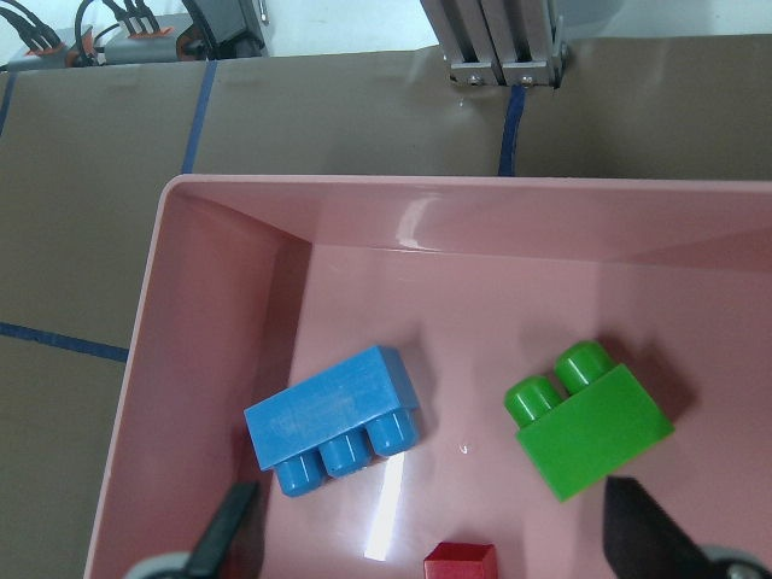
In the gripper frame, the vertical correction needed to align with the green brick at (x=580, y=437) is 1 in down.
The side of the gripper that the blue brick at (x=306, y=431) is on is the left.
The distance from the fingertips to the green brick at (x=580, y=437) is 5 in.
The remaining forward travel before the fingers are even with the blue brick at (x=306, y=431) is 6 in.
